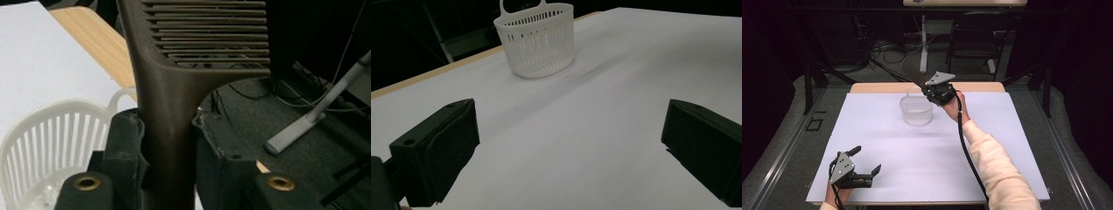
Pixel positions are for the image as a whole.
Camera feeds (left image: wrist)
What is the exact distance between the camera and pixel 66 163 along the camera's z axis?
25.9 centimetres

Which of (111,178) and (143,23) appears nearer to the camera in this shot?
(111,178)

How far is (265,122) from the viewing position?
4.988 feet

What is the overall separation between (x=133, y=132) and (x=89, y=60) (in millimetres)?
349

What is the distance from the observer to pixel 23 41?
1.277 feet

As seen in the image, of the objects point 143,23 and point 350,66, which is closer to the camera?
point 143,23

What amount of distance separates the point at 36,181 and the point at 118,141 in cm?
20.2

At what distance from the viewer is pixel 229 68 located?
10.0 centimetres

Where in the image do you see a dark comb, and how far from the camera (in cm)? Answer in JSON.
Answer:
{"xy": [196, 33], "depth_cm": 10.0}

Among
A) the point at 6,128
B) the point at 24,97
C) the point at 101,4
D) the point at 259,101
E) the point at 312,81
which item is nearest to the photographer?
the point at 6,128

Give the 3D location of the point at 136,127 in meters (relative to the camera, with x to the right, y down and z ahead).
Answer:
(-0.015, 0.007, 0.090)

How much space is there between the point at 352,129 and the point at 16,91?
1728 mm

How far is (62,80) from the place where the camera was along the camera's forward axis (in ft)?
1.20

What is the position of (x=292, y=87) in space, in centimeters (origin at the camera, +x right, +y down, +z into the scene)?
(58.1, -9.6, 180.6)

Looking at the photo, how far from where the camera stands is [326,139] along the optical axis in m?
1.57

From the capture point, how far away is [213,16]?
0.331 ft

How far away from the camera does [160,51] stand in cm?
9.7
